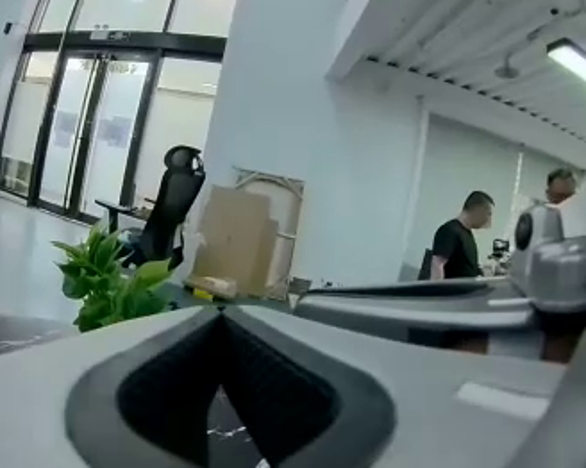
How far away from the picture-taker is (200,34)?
2667 mm

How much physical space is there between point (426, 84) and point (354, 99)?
949 millimetres

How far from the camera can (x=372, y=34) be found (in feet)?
6.081

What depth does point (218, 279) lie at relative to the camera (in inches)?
101.85

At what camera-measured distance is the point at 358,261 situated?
10.246ft

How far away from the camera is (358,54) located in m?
2.208

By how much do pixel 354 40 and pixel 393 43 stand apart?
61.2 centimetres

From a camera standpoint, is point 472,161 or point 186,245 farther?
point 472,161

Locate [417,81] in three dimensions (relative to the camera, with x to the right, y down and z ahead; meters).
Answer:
(1.542, -1.692, 2.838)

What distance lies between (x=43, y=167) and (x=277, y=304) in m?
3.728

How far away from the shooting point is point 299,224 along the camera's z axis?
115.20 inches

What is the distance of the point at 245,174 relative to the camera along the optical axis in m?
2.782

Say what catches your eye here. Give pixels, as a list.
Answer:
- plant (113, 277)

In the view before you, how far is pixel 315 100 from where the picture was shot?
2735 millimetres

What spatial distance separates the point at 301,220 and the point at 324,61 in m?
1.788

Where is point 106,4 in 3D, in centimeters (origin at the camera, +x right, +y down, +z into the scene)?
(-254.1, -328.3, 234.5)
